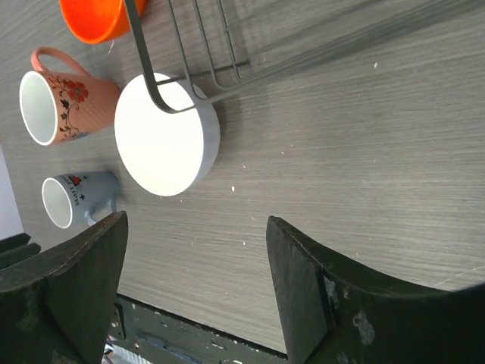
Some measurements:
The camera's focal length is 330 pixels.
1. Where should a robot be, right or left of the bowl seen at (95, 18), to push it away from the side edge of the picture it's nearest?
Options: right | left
left
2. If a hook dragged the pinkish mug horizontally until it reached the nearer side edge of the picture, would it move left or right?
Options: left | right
left
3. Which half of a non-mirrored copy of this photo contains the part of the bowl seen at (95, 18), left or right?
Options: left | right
left
